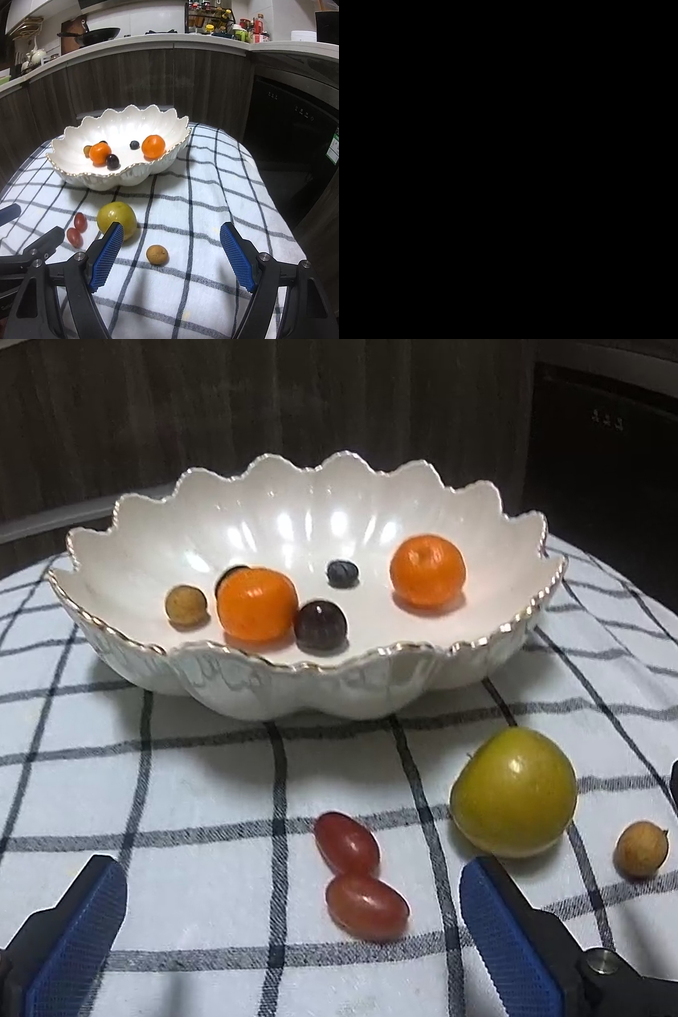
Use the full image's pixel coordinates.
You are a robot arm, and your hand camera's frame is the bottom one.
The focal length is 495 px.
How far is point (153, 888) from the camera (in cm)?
17.2
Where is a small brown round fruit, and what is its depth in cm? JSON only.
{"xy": [186, 605], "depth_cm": 27.3}
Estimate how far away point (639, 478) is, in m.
0.47
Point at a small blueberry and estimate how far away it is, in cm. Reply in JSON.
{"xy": [343, 572], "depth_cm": 30.1}
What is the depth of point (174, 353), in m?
0.56
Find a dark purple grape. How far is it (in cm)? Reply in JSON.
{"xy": [321, 625], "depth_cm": 24.9}
